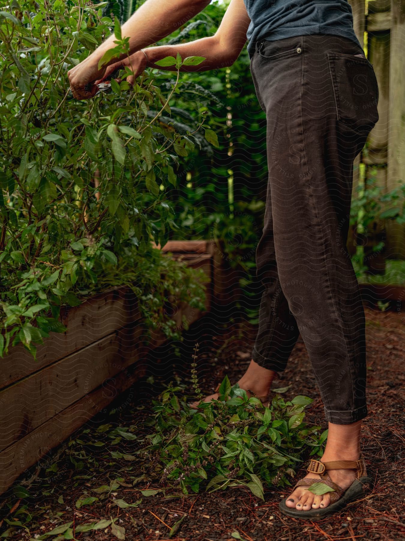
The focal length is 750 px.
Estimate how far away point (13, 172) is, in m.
1.823
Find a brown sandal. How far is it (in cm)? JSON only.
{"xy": [337, 492], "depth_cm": 175.8}
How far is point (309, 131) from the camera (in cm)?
173.6
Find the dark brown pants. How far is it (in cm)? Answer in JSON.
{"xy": [313, 210], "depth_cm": 176.2}
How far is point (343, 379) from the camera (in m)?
1.772
